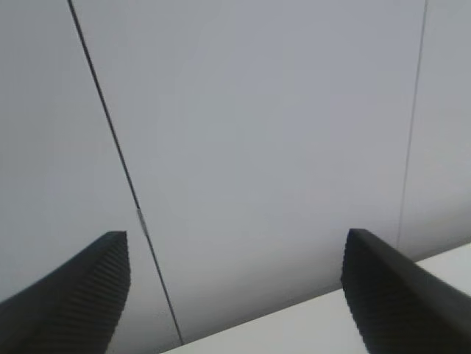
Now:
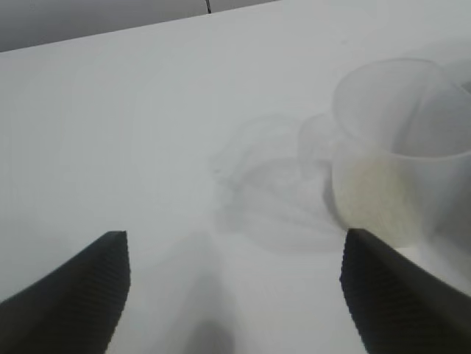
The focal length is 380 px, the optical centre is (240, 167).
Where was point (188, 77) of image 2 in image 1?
out of view
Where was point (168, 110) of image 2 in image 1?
out of view
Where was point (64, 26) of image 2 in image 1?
out of view
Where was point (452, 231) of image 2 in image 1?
out of view
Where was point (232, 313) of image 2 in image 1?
out of view
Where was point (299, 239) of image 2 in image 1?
out of view
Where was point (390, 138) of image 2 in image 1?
out of view
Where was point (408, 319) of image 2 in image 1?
on the gripper
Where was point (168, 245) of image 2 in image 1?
out of view
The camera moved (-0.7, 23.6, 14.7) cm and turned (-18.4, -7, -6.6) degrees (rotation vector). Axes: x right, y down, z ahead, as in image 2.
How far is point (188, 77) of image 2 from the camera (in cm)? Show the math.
Same point in image 1: out of view, so can't triangulate
Depth by eye ≈ 35.8 cm
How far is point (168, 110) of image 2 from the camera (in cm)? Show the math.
Same point in image 1: out of view, so can't triangulate
Depth by eye ≈ 32.8 cm
